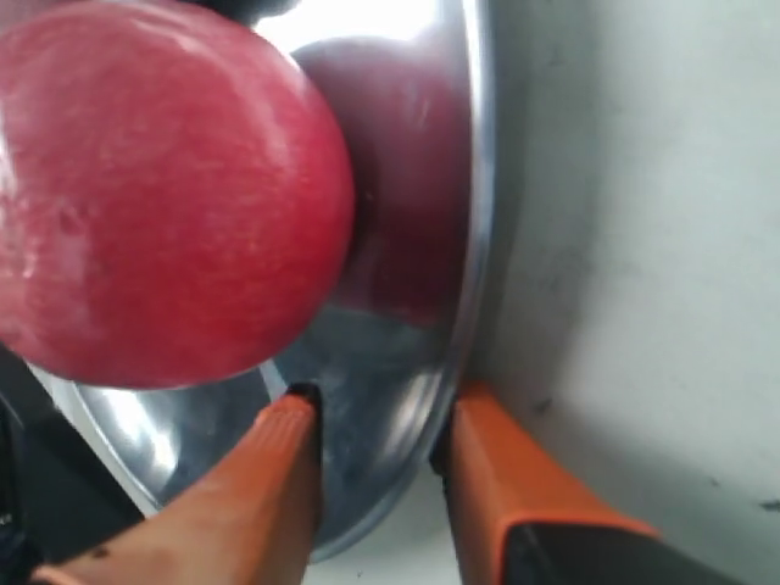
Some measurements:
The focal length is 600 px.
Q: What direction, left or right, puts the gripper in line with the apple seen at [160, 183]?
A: Left
